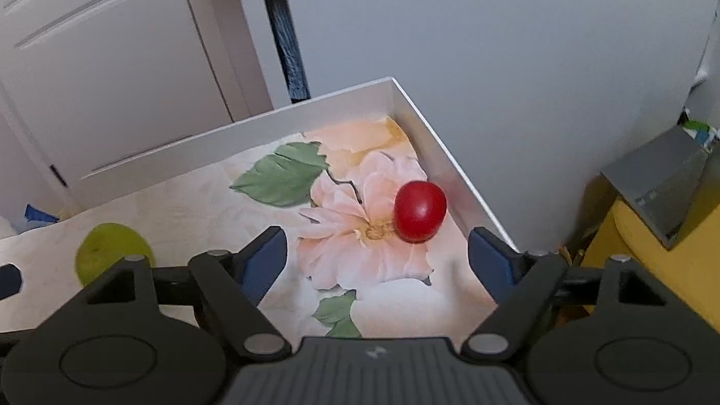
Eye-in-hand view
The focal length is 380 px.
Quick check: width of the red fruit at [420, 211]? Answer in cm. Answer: Close to 3.0 centimetres.
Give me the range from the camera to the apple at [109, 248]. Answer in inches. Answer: Approximately 6.8 inches.
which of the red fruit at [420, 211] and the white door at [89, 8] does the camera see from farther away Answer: The white door is deeper.
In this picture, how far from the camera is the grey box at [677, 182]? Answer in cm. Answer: Its depth is about 57.1 centimetres.
